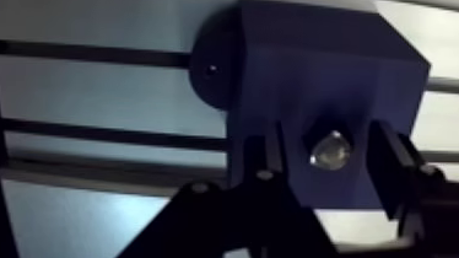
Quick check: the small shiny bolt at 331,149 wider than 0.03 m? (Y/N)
N.

